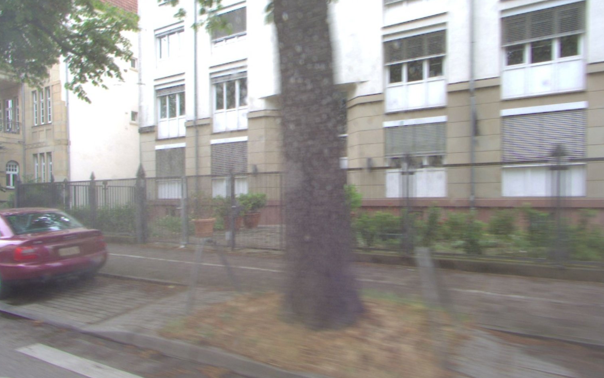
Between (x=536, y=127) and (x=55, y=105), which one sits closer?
(x=536, y=127)

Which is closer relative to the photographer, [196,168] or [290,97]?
[290,97]

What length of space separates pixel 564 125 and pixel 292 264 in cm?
918

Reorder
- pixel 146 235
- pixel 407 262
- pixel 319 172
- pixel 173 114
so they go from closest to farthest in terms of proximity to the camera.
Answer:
1. pixel 319 172
2. pixel 407 262
3. pixel 146 235
4. pixel 173 114

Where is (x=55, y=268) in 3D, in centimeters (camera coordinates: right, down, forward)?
(-405, 125, 637)

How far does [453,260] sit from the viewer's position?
7.43 metres

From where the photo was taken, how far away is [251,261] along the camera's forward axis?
858cm

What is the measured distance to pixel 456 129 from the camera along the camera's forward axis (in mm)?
13071

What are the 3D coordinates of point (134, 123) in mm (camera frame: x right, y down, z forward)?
(-12379, -4605, 28954)

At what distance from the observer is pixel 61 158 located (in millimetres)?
24472

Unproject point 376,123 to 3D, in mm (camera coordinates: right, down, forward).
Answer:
(2701, -2269, 14419)

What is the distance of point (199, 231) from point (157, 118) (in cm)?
948

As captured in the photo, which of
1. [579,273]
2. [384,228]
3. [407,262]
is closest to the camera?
[579,273]

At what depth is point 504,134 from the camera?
40.8ft

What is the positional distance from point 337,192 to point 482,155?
405 inches

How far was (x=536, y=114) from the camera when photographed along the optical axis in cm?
1202

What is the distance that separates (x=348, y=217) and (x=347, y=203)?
0.47ft

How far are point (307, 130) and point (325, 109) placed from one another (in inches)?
10.3

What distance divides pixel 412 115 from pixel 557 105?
13.6 ft

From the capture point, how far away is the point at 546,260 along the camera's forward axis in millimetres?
8095

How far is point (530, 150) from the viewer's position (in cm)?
1207

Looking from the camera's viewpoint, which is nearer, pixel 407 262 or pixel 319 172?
pixel 319 172

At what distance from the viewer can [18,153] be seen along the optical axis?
86.0 feet
